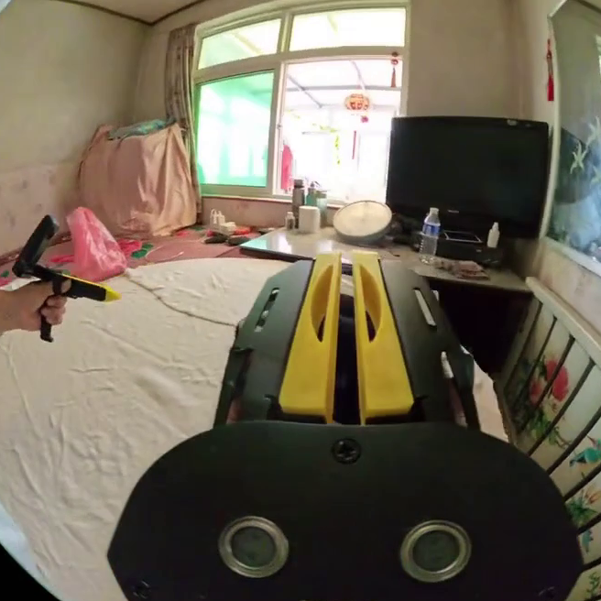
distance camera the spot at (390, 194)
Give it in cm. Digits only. 131.3
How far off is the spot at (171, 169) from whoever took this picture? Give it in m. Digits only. 1.688
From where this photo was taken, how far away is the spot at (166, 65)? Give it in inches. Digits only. 60.2
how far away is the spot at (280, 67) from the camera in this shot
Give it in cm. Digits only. 138.1
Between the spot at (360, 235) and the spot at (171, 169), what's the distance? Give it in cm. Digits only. 153.8
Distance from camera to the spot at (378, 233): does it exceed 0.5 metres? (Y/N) Y
